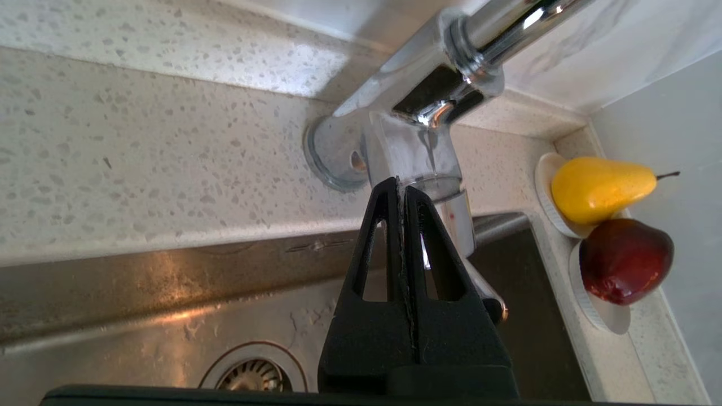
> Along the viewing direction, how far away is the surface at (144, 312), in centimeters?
In this image, the depth of the surface at (144, 312) is roughly 30.0 cm.
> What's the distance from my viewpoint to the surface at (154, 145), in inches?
The surface at (154, 145) is at a depth of 6.5 in.
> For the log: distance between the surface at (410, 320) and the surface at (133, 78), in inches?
The distance from the surface at (410, 320) to the surface at (133, 78) is 6.6 in.
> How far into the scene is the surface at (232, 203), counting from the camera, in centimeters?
The surface at (232, 203) lies at roughly 17.8 cm from the camera.
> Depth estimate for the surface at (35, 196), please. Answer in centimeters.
The surface at (35, 196) sits 13.2 cm from the camera.
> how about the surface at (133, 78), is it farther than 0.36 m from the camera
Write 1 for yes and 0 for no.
0
